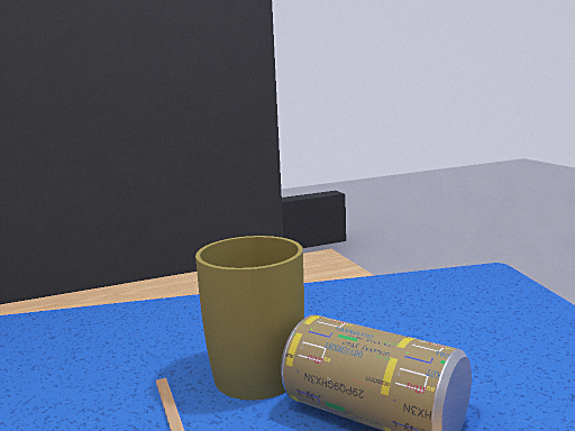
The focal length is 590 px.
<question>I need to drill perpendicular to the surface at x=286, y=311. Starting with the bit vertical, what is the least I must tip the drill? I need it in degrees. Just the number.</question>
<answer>89</answer>
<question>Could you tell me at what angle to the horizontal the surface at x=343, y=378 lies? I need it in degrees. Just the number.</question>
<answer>69</answer>
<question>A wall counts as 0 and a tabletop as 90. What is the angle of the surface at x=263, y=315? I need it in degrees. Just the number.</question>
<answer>1</answer>
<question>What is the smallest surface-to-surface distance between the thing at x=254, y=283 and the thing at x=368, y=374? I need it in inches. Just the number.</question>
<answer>0.3</answer>
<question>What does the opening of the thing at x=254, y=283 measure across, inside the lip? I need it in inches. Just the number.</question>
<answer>3.1</answer>
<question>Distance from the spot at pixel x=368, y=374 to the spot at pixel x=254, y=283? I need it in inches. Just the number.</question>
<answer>4.1</answer>
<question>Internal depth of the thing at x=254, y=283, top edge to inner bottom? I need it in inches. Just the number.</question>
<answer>4.2</answer>
